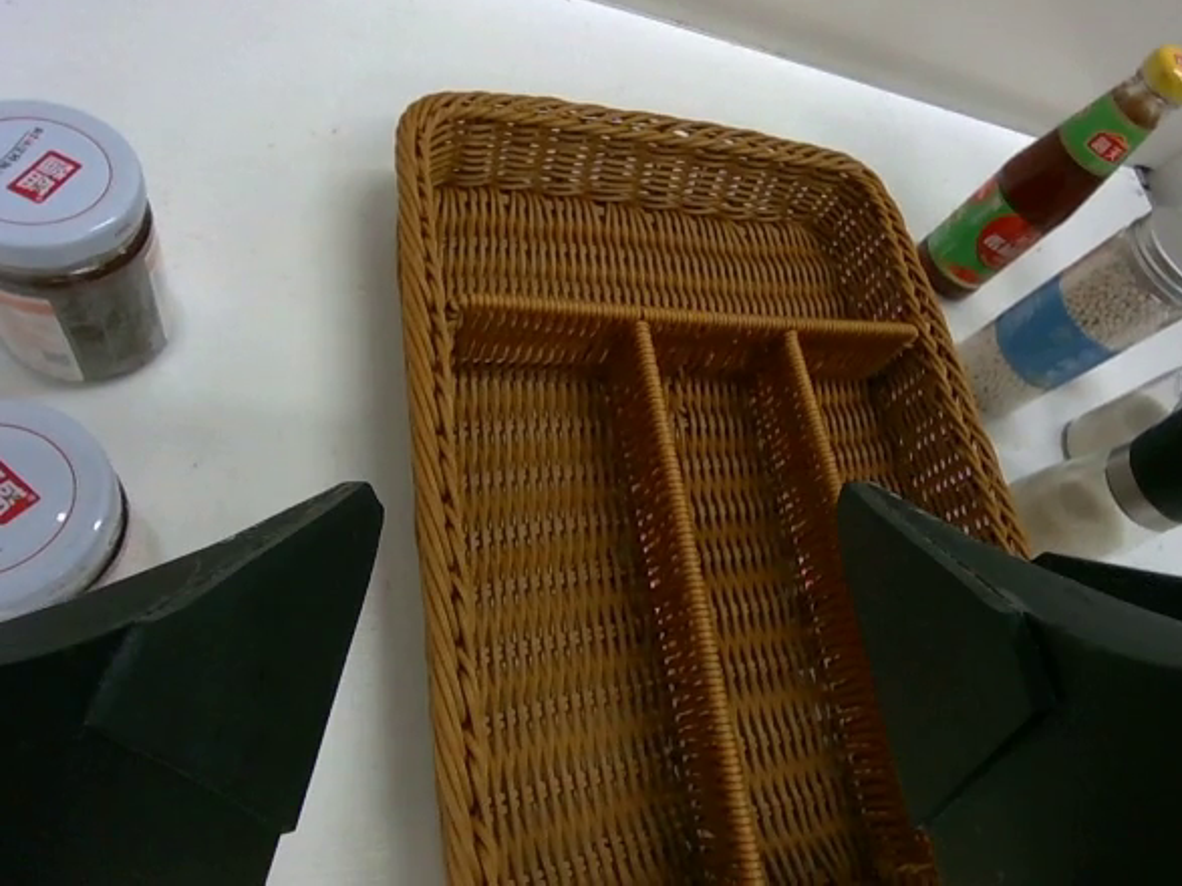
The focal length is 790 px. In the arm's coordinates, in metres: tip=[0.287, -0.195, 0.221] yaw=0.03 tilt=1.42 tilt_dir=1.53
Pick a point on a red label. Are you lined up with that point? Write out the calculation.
Red label: at (51, 172)
Where the gripper would land, going straight down: (447, 663)
Offset right in the image ≈ -0.153 m
Offset up in the image ≈ 0.136 m
Image right, in the arm's axes = (cos(yaw), sin(yaw)) = (cos(0.03), sin(0.03)) = (1.000, 0.030)
Image up, in the arm's axes = (-sin(yaw), cos(yaw)) = (-0.030, 1.000)
Move = offset right × image right + offset up × image up = -0.153 × (1.000, 0.030) + 0.136 × (-0.030, 1.000) = (-0.157, 0.131) m
Target = tip + move = (0.287, -0.195) + (-0.157, 0.131) = (0.130, -0.064) m
Length of the move = √((-0.157)² + 0.131²) = 0.204 m
Lined up (within 0.02 m)? 0.204 ≥ 0.02, so no
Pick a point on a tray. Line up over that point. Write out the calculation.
Tray: at (673, 327)
Where the gripper would land, going straight down: (447, 663)
Offset right in the image ≈ 0.089 m
Offset up in the image ≈ 0.162 m
Image right, in the arm's axes = (cos(yaw), sin(yaw)) = (cos(0.03), sin(0.03)) = (1.000, 0.030)
Image up, in the arm's axes = (-sin(yaw), cos(yaw)) = (-0.030, 1.000)
Move = offset right × image right + offset up × image up = 0.089 × (1.000, 0.030) + 0.162 × (-0.030, 1.000) = (0.084, 0.165) m
Target = tip + move = (0.287, -0.195) + (0.084, 0.165) = (0.371, -0.030) m
Length of the move = √(0.084² + 0.165²) = 0.185 m
Lined up already (within 0.02 m)? 0.185 ≥ 0.02, so no
